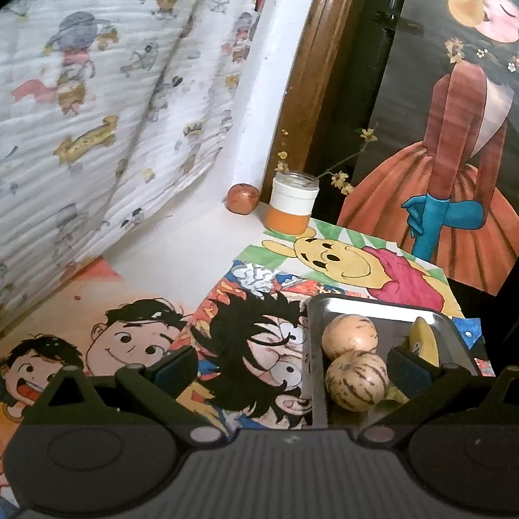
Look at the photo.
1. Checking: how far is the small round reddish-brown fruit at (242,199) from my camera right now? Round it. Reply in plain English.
The camera is separated from the small round reddish-brown fruit at (242,199) by 54 centimetres.
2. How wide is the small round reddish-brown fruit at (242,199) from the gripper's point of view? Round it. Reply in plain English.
Side to side, the width of the small round reddish-brown fruit at (242,199) is about 6 centimetres.
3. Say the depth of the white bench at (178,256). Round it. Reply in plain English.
The distance between the lens and the white bench at (178,256) is 38 centimetres.
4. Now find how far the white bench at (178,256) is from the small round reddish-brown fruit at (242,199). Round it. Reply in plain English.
The distance separating the small round reddish-brown fruit at (242,199) and the white bench at (178,256) is roughly 21 centimetres.
